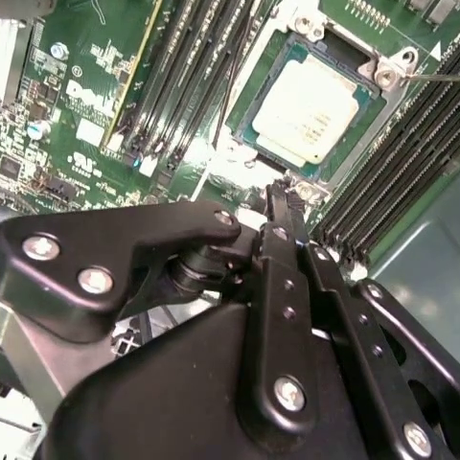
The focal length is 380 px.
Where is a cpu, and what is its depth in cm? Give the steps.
Pixel: (305, 111)
Edge pixels: (283, 148), (332, 70)
Size in pixels = √((332 - 283)² + (148 - 70)²) = 92 px
True size ≈ 4.3 cm
Distance from the camera = focal length × true size / size in pixels = 380 × 4.3 / 92 = 17.8 cm
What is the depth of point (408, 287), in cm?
20.5
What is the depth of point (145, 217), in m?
0.098
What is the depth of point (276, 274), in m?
0.099
